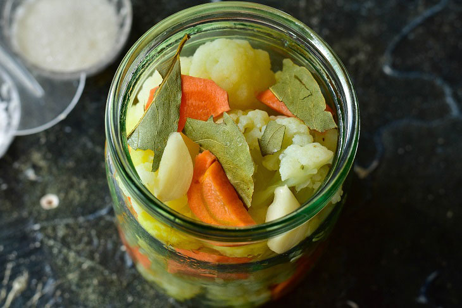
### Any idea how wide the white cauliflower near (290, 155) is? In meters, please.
around 0.033 m

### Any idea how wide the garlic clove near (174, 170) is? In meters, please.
around 0.012 m

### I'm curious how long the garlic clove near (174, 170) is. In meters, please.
around 0.025 m

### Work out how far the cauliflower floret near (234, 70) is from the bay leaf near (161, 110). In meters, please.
around 0.035 m

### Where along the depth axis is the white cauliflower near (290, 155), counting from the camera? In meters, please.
around 0.329 m

